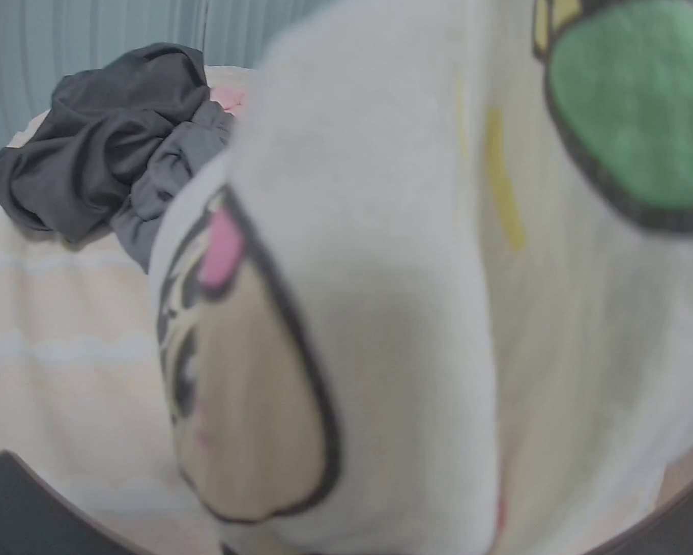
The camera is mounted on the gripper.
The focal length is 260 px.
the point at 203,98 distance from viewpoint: 22.7 centimeters
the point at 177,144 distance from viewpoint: 15.9 centimeters
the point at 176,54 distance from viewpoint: 19.7 centimeters
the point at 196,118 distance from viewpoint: 21.6 centimeters
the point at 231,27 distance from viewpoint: 82.9 centimeters
